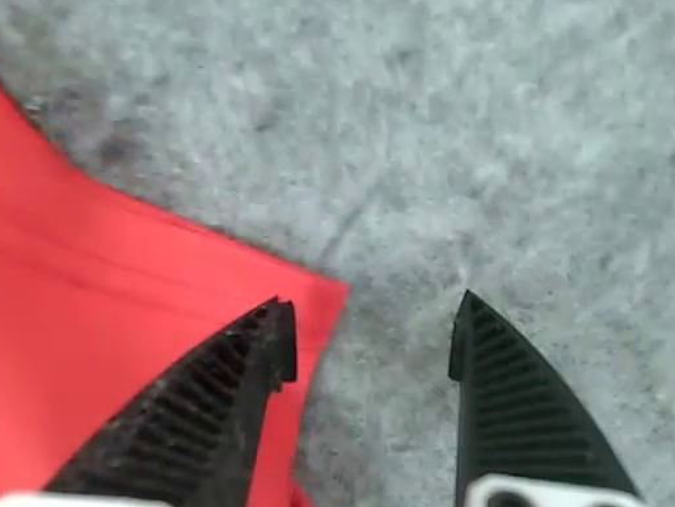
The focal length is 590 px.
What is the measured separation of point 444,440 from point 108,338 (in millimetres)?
88

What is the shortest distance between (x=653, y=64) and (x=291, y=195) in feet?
0.254

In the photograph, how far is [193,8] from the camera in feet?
0.361

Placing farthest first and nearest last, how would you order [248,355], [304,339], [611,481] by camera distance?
[304,339] > [248,355] > [611,481]

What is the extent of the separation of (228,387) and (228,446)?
12 millimetres

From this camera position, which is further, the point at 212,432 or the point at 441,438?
the point at 441,438

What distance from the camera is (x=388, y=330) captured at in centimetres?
14.1

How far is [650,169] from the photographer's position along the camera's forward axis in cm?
12.9

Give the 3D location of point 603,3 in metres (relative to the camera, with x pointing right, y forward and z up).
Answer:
(0.051, 0.114, 0.048)

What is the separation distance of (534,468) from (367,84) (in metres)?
0.075

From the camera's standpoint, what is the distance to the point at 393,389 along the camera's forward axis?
149 mm

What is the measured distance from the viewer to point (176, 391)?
0.099m

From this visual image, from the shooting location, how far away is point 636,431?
16.0 cm

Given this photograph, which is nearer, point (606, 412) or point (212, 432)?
point (212, 432)

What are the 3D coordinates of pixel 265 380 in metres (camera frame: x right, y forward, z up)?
(-0.014, 0.116, -0.025)

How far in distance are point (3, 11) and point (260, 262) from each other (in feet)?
0.224

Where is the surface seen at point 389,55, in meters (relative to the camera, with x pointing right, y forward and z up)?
(0.010, 0.116, 0.039)

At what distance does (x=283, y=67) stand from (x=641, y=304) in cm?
10.0

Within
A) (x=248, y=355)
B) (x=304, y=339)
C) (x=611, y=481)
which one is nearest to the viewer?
(x=611, y=481)

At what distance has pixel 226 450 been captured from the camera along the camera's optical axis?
0.092 metres

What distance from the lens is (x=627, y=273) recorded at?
0.140m

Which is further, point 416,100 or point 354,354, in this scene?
point 354,354

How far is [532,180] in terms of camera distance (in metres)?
0.128
